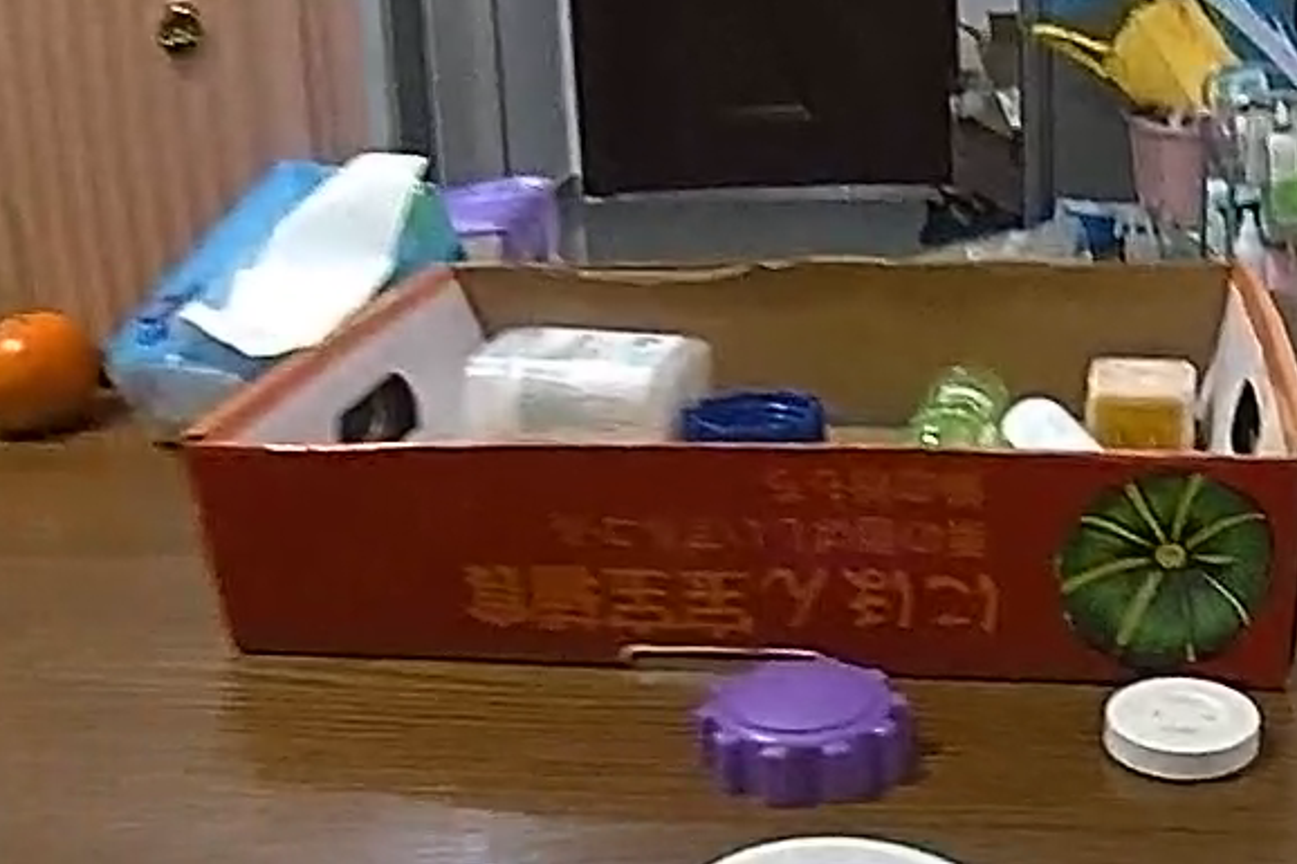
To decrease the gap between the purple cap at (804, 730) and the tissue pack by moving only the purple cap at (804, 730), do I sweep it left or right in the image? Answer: left
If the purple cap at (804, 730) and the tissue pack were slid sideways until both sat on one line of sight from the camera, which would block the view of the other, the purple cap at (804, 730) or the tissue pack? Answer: the purple cap
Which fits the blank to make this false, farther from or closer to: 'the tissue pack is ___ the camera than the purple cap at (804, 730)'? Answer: closer to
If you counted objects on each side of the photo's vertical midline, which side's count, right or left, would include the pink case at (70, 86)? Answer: left
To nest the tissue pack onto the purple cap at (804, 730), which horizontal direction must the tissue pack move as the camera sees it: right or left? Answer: right
